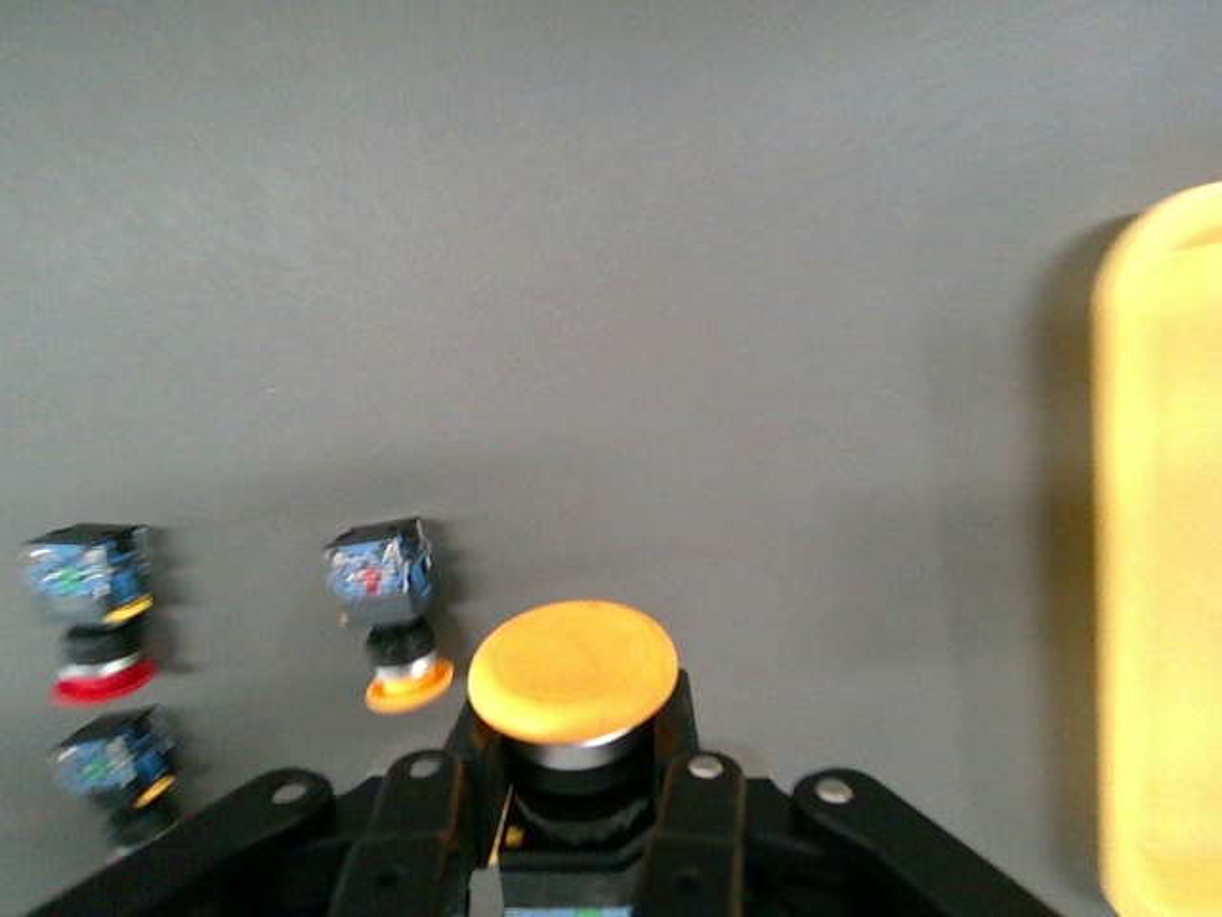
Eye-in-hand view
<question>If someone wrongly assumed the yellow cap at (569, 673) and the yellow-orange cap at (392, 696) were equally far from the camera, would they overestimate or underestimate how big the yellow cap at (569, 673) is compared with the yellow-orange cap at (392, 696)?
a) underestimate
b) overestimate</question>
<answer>b) overestimate</answer>
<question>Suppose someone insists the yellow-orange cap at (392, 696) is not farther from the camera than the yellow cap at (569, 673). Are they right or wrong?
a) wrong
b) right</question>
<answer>a) wrong</answer>
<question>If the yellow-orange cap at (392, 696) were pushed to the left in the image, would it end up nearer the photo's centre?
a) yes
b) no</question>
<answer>b) no</answer>
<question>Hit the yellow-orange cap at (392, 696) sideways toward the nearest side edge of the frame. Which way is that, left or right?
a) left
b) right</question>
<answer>a) left</answer>
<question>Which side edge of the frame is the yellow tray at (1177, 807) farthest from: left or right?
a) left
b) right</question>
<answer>a) left</answer>
